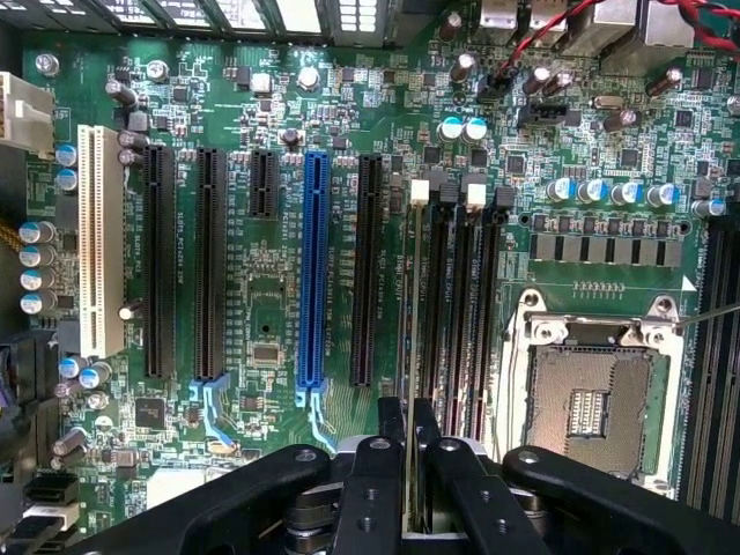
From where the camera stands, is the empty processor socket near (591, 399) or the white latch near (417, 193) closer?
the white latch
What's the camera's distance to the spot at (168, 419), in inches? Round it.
roughly 7 inches
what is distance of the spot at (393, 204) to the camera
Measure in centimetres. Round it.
roughly 18 centimetres
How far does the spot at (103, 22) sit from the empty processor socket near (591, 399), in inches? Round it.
roughly 9 inches
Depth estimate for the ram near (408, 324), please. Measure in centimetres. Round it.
roughly 19 centimetres
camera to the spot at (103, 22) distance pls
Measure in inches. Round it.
roughly 7 inches
